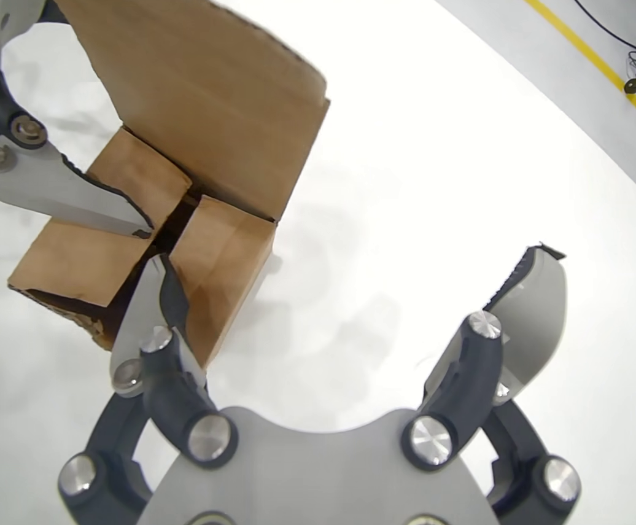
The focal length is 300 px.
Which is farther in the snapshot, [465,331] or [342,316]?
[342,316]

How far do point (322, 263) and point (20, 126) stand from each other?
0.552ft

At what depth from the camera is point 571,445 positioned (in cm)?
24.8

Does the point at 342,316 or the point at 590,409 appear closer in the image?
the point at 342,316

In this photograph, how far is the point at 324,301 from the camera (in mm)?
217

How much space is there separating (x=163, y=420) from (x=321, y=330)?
15.2 cm

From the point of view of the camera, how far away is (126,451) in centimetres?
7.8

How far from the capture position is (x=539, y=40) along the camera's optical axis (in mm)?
1204

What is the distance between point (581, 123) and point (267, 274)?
1.680 m

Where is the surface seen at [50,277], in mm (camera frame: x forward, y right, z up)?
(116, -105, -6)

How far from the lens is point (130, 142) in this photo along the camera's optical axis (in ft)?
0.406

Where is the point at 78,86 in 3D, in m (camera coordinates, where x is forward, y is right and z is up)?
(0.196, -0.169, 0.123)

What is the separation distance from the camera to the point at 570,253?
10.39 inches

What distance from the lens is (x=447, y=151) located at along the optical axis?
0.810 feet

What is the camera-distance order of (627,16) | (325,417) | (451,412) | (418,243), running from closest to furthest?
(451,412), (325,417), (418,243), (627,16)

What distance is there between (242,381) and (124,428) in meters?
0.129

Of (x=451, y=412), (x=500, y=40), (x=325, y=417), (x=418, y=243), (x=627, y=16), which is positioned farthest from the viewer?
(x=627, y=16)

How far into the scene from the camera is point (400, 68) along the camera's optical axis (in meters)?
0.245

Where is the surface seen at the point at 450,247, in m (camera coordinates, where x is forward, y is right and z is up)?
(0.240, 0.107, 0.012)

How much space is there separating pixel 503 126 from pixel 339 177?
17.6 centimetres

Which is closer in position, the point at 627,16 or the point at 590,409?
the point at 590,409

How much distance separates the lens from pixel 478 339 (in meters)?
0.075

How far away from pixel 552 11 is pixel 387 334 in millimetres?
2037
